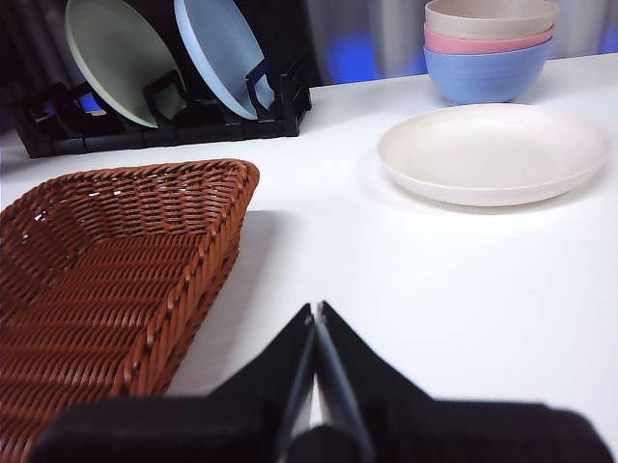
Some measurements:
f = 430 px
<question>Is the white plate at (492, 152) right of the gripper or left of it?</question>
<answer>right</answer>
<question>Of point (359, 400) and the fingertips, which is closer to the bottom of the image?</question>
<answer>point (359, 400)</answer>
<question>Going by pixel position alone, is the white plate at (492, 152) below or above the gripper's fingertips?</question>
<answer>above</answer>
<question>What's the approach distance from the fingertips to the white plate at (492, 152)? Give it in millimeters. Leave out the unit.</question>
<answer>325</answer>
